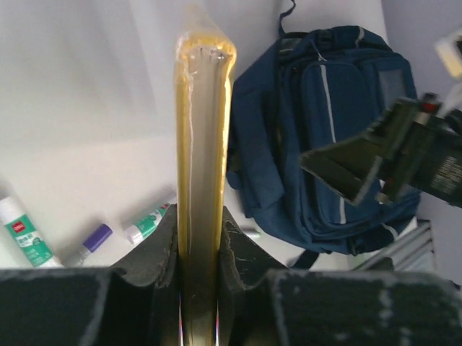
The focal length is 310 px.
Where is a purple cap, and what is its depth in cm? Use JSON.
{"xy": [103, 231], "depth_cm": 32.3}
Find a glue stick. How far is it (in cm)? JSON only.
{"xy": [7, 208], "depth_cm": 27.5}
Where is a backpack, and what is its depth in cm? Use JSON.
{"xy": [320, 86], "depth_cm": 42.9}
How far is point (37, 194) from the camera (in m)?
0.30
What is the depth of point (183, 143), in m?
0.07
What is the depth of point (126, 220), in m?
0.35
